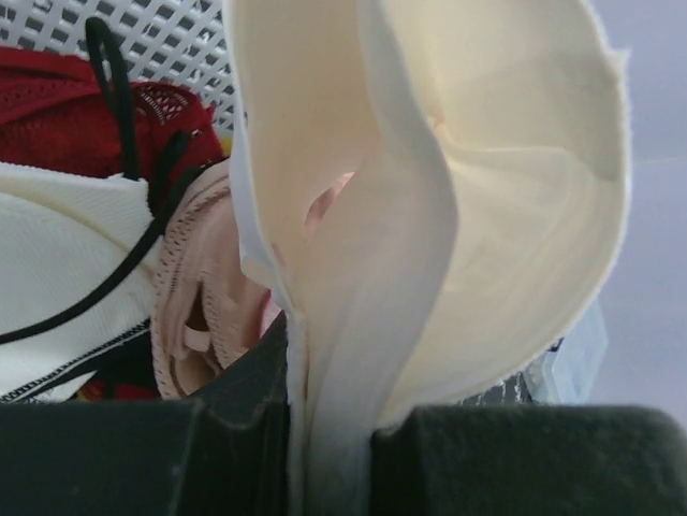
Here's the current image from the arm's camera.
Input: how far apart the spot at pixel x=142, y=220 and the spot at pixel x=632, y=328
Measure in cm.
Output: 84.2 cm
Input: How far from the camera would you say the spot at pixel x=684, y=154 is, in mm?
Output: 758 mm
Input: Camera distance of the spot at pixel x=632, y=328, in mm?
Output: 798 mm
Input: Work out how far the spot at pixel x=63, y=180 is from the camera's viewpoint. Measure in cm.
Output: 18.2 cm
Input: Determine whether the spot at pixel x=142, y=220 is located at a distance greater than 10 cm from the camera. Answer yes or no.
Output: yes
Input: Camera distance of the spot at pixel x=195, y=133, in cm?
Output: 23.4 cm
